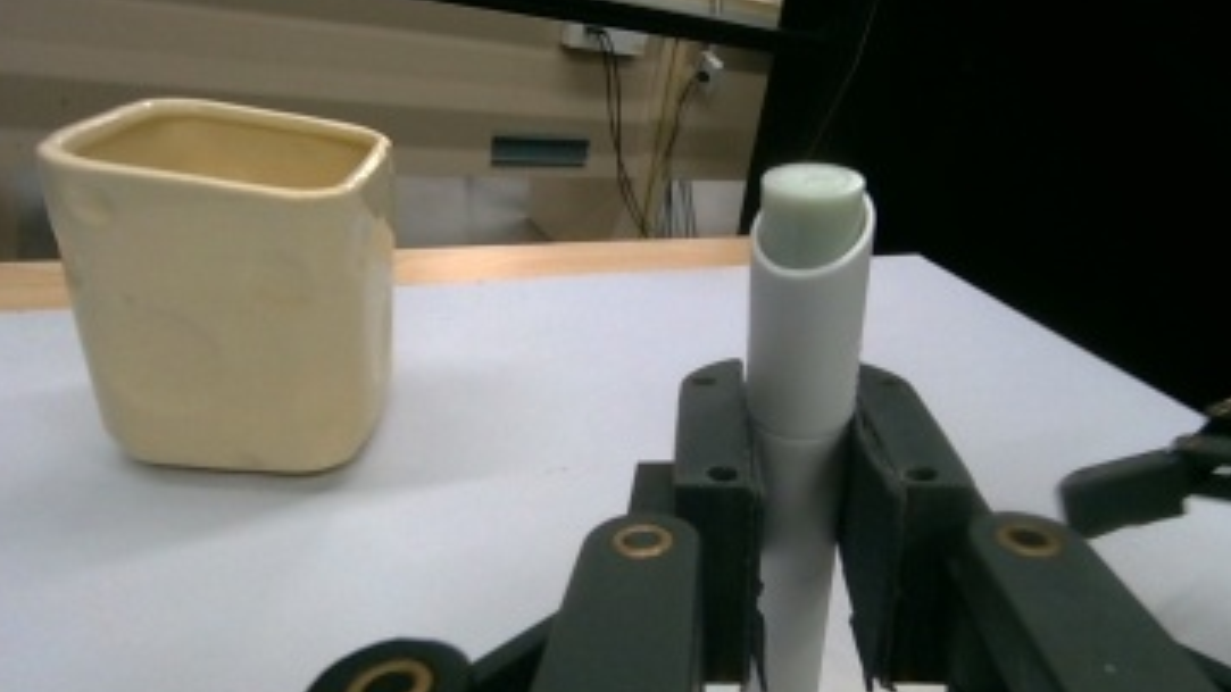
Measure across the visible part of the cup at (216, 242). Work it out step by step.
Actual size ~ 12.9 cm
Opposite edges: (216, 103), (216, 468)
Apparent size = 468 - 103 = 365 px
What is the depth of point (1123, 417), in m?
0.468
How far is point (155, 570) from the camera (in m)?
0.225
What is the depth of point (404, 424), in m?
0.310
